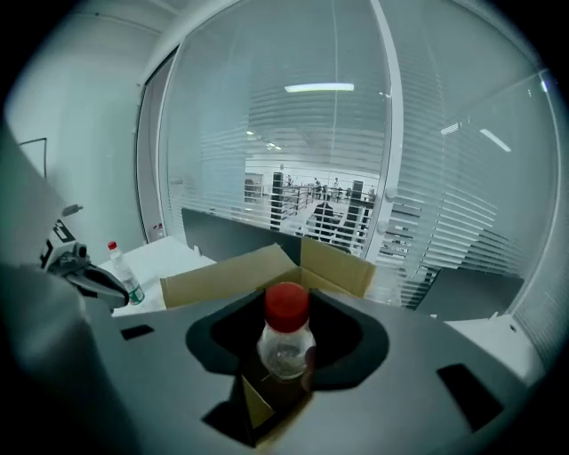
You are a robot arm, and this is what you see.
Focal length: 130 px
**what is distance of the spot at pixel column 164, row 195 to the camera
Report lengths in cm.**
75.6 cm

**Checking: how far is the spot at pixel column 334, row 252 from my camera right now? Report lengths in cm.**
25.8 cm

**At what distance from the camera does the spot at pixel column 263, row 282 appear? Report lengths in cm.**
27.5 cm

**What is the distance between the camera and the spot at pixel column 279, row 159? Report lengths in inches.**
17.1 in

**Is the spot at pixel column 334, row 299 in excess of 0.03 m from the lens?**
yes

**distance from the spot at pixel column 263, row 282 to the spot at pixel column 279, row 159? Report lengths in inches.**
15.1 in

